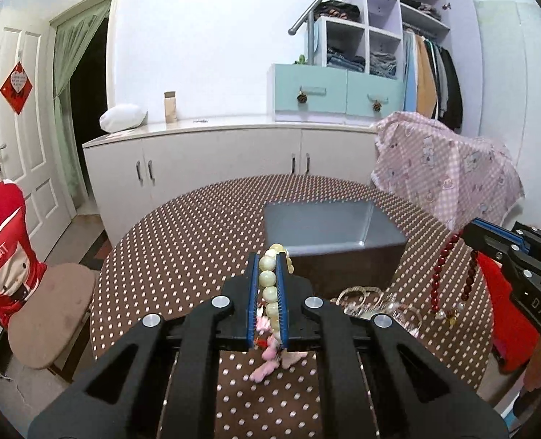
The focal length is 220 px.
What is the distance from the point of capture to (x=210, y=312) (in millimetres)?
70

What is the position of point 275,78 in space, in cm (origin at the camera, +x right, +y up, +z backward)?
(2.6, 65.4, -89.5)

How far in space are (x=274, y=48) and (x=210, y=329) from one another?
1501mm

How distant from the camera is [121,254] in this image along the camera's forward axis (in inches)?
10.50

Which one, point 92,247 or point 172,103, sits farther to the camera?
point 92,247

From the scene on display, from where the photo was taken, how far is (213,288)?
9.19 inches

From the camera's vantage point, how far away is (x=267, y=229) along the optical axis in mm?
219

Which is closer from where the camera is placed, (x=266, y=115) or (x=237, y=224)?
(x=237, y=224)

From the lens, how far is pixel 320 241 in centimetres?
20.0

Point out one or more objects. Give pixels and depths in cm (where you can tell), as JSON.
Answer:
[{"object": "open grey box", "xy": [331, 229], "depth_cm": 21.6}, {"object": "round table", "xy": [178, 255], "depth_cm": 27.7}, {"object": "cream bead bracelet", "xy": [267, 280]}, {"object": "red cover", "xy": [0, 266]}]

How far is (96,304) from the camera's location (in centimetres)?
18.8

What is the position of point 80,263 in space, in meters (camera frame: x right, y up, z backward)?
(-1.327, -0.342, -1.134)

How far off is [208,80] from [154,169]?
2.235 ft

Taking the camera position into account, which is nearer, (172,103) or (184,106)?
(172,103)

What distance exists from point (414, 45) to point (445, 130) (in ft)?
1.70

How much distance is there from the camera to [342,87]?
0.94 metres

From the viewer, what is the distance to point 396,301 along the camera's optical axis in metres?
0.21

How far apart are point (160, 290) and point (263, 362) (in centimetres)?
13.8
